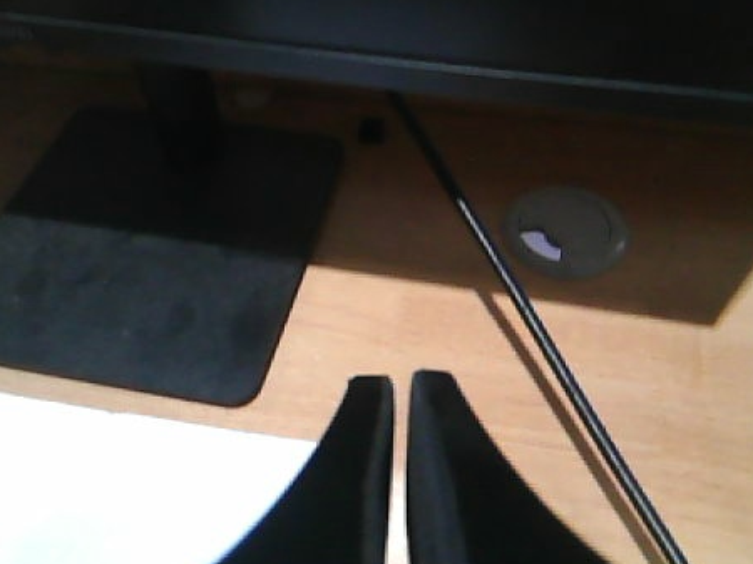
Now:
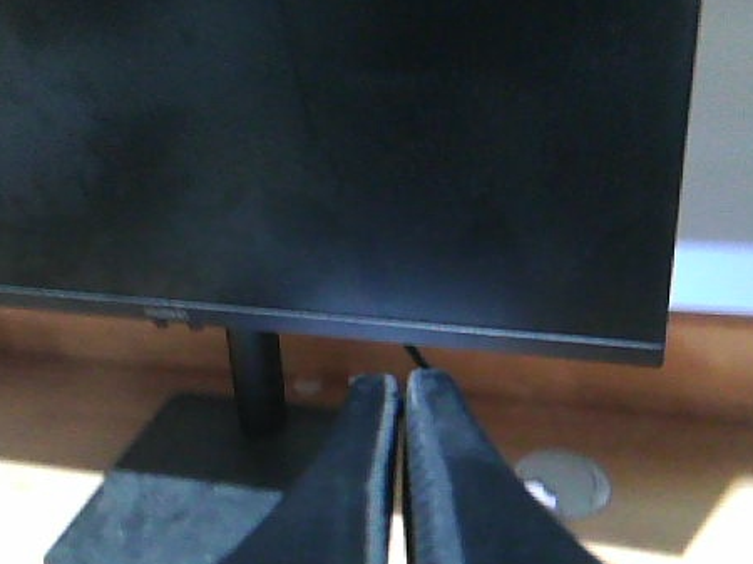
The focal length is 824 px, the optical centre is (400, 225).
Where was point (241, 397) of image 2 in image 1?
[160, 121]
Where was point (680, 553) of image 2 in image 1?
[712, 324]
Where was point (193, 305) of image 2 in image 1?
[40, 20]
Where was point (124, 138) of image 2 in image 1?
out of view
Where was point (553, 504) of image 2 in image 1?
[557, 260]
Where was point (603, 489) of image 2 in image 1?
[619, 238]
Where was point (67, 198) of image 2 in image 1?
out of view
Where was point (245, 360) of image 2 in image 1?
[156, 76]
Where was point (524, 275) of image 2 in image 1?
out of view
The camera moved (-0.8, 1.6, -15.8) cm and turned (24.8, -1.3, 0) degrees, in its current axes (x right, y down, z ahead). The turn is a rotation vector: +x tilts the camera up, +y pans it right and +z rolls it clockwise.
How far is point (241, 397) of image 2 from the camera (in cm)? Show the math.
Same point in image 1: (160, 121)
Lens distortion: small
Without the rotation = (160, 121) rotated by (-24.8, 1.3, 0) degrees = (171, 486)
Parallax in y = 486 - 397 = 89 px
Pixels from centre = 486 - 225 = 261 px
Depth = (focal length * move down - pixels from centre * move ahead) / parallax = (824 * 1.6 - 261 * (-15.8)) / 89 = (1318.4 - (-4123.8)) / 89 = 5442.2 / 89 = 61.1 cm
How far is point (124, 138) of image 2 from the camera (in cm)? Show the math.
Same point in image 1: out of view, so can't triangulate
Depth by eye ~ 45.9 cm
